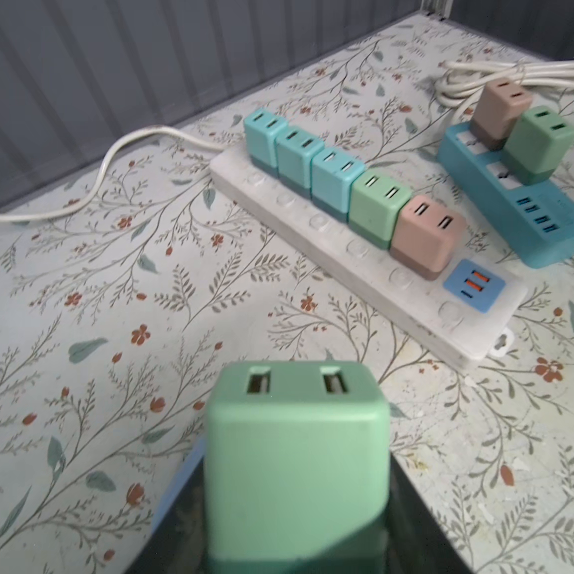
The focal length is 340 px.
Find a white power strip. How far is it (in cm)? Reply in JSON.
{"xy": [465, 334], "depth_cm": 22.9}
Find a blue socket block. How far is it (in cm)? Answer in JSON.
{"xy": [544, 227], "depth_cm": 27.4}
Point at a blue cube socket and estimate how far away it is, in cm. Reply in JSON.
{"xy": [263, 123], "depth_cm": 30.1}
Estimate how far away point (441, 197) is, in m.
0.341
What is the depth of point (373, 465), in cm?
7.1
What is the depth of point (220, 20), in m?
0.436
